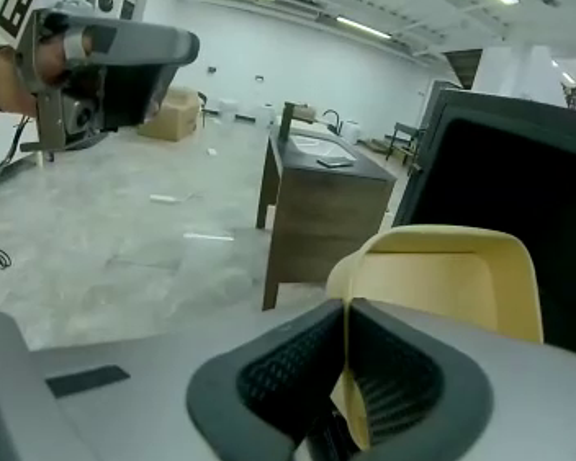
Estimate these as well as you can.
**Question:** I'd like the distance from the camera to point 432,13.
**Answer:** approx. 253.0 cm

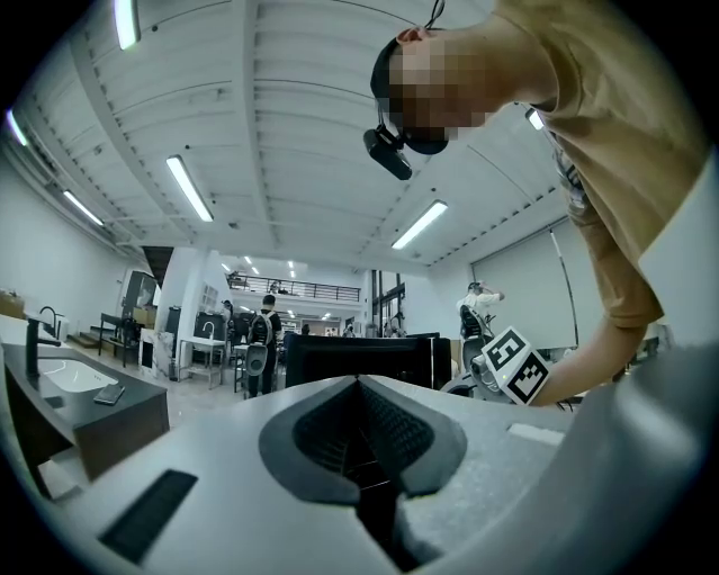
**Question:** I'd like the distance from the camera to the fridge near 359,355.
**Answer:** approx. 38.8 cm

